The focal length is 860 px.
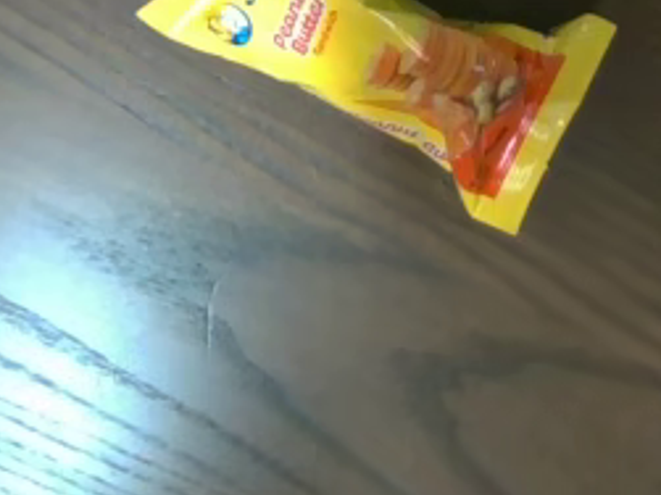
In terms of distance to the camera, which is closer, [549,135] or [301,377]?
[549,135]

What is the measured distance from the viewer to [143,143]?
0.850ft

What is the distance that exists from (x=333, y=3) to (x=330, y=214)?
7.1cm

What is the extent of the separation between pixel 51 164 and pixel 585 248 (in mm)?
168

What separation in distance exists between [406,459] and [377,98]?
0.396 ft

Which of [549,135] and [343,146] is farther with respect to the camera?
[343,146]

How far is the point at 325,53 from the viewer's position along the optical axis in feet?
0.741

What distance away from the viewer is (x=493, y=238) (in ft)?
0.883

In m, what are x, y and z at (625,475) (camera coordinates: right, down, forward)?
(0.098, 0.076, 0.286)

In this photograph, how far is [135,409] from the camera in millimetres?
274

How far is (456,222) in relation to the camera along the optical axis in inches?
10.55

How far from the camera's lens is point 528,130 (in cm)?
23.7

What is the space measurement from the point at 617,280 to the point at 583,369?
0.102 ft

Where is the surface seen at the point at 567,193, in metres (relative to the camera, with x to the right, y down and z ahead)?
(0.074, -0.017, 0.268)

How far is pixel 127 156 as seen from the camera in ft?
0.852

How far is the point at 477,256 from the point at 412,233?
0.073 ft

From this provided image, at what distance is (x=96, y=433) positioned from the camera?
0.275 meters

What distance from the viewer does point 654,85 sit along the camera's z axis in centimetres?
26.3

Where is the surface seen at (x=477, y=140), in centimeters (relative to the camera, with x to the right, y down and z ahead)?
(4.1, -3.0, 23.7)

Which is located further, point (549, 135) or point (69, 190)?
point (69, 190)

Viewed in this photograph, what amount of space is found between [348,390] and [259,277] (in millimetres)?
47
